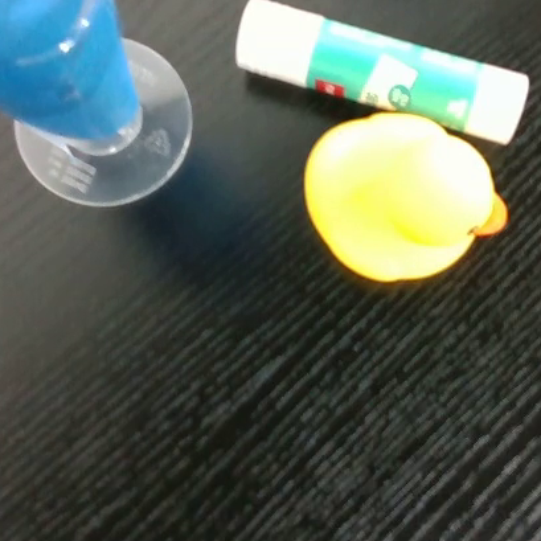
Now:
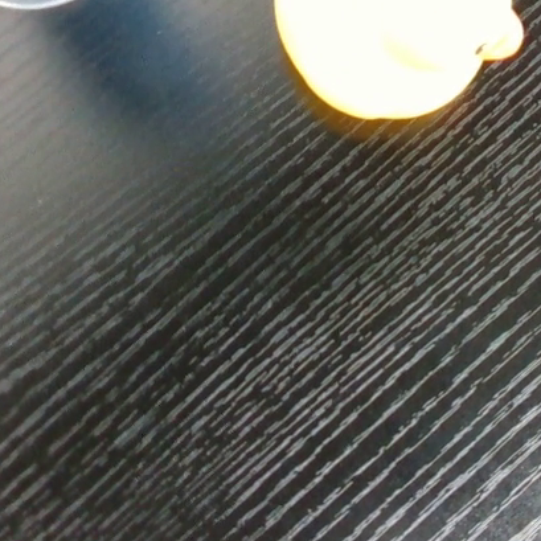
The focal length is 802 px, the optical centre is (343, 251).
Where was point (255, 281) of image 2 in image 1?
[299, 421]
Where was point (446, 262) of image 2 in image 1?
[460, 397]
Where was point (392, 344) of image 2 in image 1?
[419, 472]
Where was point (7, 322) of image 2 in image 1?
[95, 467]
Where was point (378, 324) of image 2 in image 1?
[406, 454]
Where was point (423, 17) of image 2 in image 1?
[424, 210]
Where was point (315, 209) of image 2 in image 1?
[347, 356]
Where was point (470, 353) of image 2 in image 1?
[486, 477]
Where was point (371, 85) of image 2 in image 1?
[387, 255]
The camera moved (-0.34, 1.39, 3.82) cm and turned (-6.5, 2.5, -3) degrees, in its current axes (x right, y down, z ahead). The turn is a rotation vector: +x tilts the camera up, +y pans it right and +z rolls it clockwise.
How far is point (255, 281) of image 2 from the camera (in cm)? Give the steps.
Match in image 1: (299, 421)
Lens distortion: small
With the camera's turn undone = (299, 421) rotated by (6.5, -2.5, 3) degrees = (258, 325)
Shift in y = 325 - 281 = 44 px
Pixels from centre = 325 - 251 = 74 px
Depth = (focal length * move down - pixels from centre * move ahead) / shift = (802 * 1.39 - 74 * 3.82) / 44 = (1114.78 - 282.68) / 44 = 832.1 / 44 = 18.9 cm
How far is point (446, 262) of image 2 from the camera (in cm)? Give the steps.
Match in image 1: (460, 397)
Lens distortion: small
With the camera's turn undone = (460, 397) rotated by (6.5, -2.5, 3) degrees = (418, 309)
Shift in y = 309 - 262 = 47 px
Pixels from centre = 309 - 251 = 58 px
Depth = (focal length * move down - pixels from centre * move ahead) / shift = (802 * 1.39 - 58 * 3.82) / 47 = (1114.78 - 221.56) / 47 = 893.22 / 47 = 19.0 cm
